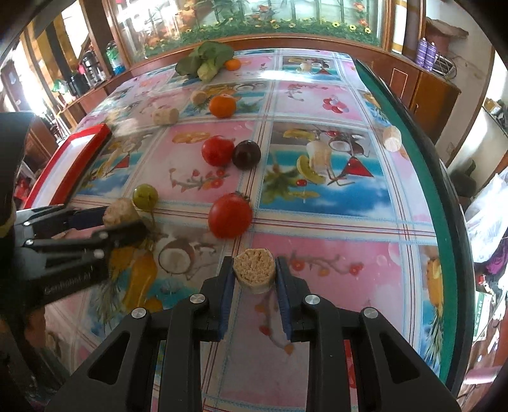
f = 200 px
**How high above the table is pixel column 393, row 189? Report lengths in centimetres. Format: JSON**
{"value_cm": 0.0}

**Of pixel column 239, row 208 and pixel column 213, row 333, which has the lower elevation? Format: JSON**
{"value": "pixel column 239, row 208"}

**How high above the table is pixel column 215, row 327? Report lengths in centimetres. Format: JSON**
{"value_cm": 5.6}

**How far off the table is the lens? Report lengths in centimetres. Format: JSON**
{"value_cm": 13.3}

